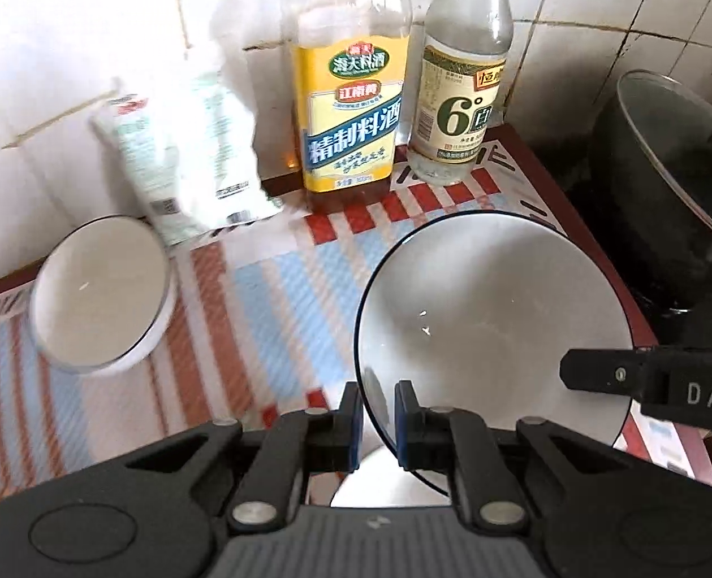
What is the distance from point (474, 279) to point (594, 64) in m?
0.39

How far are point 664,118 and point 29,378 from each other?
64.5 centimetres

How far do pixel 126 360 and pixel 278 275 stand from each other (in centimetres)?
13.2

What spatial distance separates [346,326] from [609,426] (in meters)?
0.20

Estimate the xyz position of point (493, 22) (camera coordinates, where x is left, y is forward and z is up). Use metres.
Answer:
(-0.092, 0.240, 0.184)

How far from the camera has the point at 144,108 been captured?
0.25 m

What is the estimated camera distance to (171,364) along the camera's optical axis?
0.29m

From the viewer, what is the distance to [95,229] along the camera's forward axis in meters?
0.27

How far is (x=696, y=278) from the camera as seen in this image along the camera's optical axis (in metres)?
0.30

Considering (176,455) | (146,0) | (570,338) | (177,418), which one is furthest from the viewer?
(177,418)

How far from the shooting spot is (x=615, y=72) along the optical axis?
395mm

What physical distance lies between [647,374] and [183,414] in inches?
10.89

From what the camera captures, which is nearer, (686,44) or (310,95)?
(310,95)

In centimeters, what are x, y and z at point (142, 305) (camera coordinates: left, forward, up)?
(14.7, 26.7, -1.1)

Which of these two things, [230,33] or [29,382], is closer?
[230,33]

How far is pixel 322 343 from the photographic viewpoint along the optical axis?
0.990 feet

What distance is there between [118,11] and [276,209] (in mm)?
209

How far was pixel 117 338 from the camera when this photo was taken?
25.9cm

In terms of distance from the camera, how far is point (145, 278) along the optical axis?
0.904 feet

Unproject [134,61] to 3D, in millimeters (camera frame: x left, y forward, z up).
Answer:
(151, 228, 152)

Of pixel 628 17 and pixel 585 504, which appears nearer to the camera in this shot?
pixel 585 504

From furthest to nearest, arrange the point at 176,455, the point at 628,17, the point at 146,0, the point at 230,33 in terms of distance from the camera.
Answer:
the point at 628,17, the point at 230,33, the point at 146,0, the point at 176,455

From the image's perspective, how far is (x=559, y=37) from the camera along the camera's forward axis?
1.097 feet
